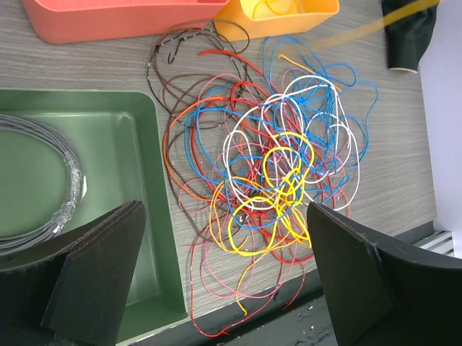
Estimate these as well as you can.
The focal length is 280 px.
Question: Should a planner that only sees the right half of the picture be able to grasp the grey coil located at (37, 130)?
Answer: No

Question: If I add a logo on one half, which half makes it overlap the part of the orange bin located at (60, 21), right or left?
Answer: Left

